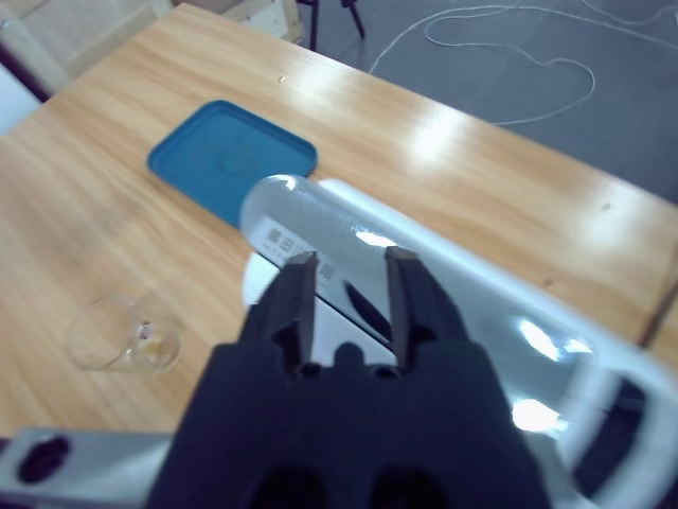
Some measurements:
[request] What distance is point (x=589, y=129) from the camera at? Report lengths in cm. Tell me briefly.
[reply] The camera is separated from point (x=589, y=129) by 141 cm.
[request] depth of point (x=567, y=140)
Report lengths in cm. Tell me briefly.
[reply] Point (x=567, y=140) has a depth from the camera of 139 cm.
[request] Estimate depth: point (x=596, y=133). Report lengths in cm. Tell me briefly.
[reply] From the lens, point (x=596, y=133) is about 140 cm away.
